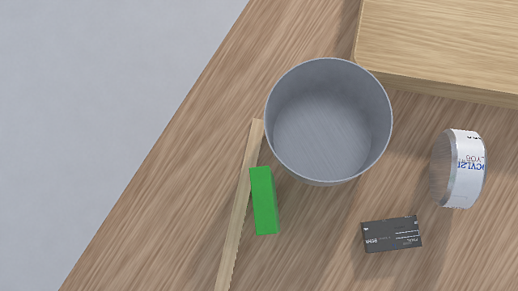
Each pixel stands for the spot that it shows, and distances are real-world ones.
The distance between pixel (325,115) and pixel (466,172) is 7 inches.
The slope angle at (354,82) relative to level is 88°.
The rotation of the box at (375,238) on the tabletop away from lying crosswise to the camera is 8°.
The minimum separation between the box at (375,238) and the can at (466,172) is 1 inch.
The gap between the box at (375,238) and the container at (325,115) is 2 inches.
